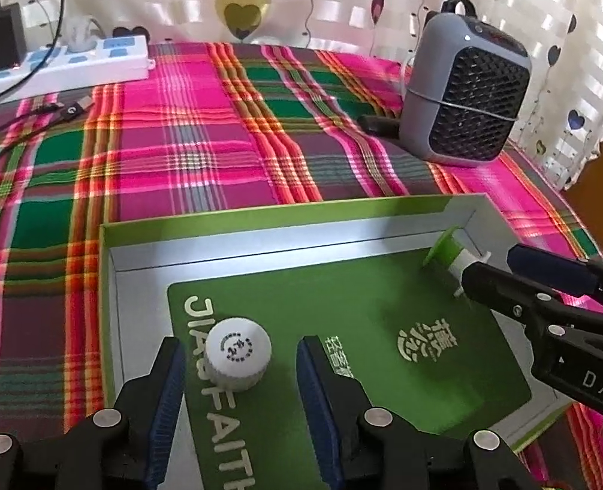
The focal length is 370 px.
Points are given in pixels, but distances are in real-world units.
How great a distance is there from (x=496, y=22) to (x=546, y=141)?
15.93 inches

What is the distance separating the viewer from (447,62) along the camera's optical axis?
0.238 metres

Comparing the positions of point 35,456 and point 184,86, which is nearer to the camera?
point 35,456

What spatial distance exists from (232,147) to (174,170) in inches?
1.88

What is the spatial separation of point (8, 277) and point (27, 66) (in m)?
0.247

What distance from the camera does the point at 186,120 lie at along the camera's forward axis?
273 mm

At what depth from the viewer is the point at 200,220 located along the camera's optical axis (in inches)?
6.41

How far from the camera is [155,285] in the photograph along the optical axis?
16.9 cm

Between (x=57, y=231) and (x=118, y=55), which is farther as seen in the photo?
(x=118, y=55)

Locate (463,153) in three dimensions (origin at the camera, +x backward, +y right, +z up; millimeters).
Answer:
(-293, 143, 78)

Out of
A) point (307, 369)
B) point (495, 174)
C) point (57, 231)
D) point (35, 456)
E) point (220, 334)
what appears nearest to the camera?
point (35, 456)

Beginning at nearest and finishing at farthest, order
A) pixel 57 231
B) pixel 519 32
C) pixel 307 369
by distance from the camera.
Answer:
pixel 307 369, pixel 57 231, pixel 519 32

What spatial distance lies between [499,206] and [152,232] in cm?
28.6

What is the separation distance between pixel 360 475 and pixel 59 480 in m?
0.061

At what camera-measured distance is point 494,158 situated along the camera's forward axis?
0.310m

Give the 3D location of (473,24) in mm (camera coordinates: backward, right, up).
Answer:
(-224, 139, 165)

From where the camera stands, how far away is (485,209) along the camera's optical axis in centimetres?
23.5

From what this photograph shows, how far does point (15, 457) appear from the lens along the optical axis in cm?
5.0

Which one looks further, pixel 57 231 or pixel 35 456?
pixel 57 231

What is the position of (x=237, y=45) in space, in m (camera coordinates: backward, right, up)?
(-0.411, -0.071, 0.250)

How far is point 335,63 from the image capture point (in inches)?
17.11

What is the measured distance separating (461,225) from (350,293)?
0.377 feet

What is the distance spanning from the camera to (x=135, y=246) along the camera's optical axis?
16.0 centimetres
